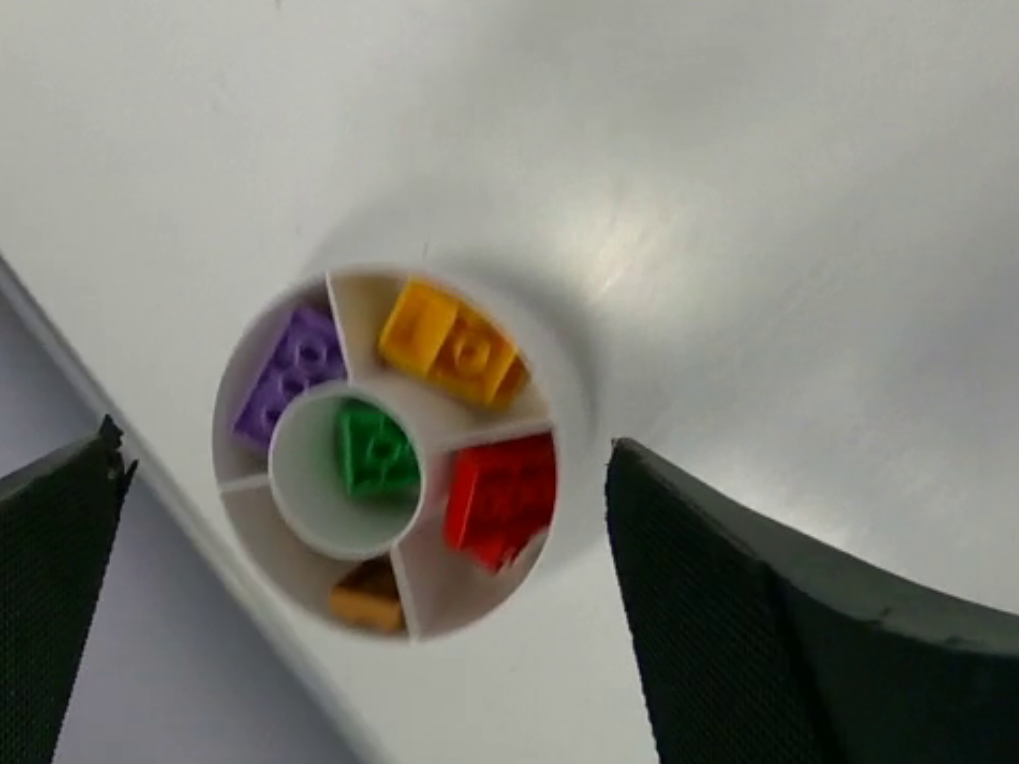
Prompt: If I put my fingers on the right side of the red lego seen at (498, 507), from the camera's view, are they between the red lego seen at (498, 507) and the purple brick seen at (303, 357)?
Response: No

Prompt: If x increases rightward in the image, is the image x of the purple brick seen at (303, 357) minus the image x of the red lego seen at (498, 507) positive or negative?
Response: Negative

